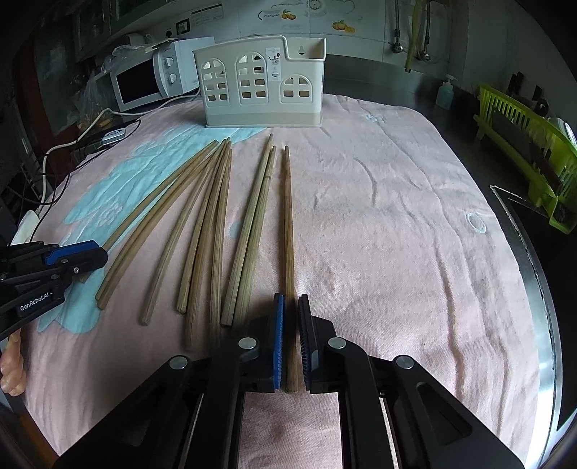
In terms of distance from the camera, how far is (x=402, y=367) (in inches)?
2.26

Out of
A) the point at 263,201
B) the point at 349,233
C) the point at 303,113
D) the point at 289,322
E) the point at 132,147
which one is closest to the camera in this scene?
the point at 289,322

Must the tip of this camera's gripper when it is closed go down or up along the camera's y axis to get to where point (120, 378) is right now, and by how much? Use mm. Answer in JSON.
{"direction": "down", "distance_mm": 49}

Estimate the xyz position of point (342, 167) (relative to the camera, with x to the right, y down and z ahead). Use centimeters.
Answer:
(5.8, -8.3, 22.0)

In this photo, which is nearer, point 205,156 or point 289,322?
point 289,322

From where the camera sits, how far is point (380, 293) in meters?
0.13

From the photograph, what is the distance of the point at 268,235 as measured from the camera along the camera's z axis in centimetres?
16.3

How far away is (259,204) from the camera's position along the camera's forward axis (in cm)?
18.1

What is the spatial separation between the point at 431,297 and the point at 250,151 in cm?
23.9

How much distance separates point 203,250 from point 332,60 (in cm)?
104.2

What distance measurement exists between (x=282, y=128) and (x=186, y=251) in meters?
0.23

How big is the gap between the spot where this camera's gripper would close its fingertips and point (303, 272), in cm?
2.5

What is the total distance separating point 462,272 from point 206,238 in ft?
0.66

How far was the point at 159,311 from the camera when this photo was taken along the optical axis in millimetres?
126

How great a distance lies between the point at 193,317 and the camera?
121 millimetres

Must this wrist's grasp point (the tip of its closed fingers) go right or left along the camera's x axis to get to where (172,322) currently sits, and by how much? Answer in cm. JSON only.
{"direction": "left", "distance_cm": 7.4}

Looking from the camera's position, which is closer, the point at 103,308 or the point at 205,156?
the point at 103,308

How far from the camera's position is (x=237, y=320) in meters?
0.12

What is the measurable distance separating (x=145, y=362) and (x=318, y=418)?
10.6 cm

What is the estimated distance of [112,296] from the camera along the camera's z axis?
0.431 feet

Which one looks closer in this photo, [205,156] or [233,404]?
[233,404]

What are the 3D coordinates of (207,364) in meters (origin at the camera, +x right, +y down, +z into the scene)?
(-0.028, 0.041, 0.065)

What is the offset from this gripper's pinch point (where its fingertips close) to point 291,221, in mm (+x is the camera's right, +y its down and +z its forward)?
(2, -55, 39)

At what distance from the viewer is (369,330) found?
0.11 m

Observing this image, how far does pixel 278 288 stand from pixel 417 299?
0.09 metres

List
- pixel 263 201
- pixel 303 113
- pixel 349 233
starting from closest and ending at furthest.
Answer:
pixel 349 233 → pixel 263 201 → pixel 303 113

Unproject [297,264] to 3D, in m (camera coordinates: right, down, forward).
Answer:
(0.006, 0.013, 0.146)
